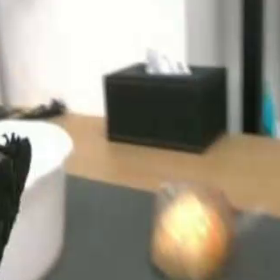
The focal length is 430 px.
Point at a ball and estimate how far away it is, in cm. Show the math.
Position in the image: (190, 233)
Endpoints: (152, 228), (233, 240)
Size in pixels = √((233 - 152)² + (240 - 228)²) = 82 px
Real size ≈ 8.2 cm
Depth = focal length · real size / size in pixels = 430 · 8.2 / 82 = 43.0 cm
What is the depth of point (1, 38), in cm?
108.5
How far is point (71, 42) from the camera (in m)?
0.98
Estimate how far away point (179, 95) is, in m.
0.73
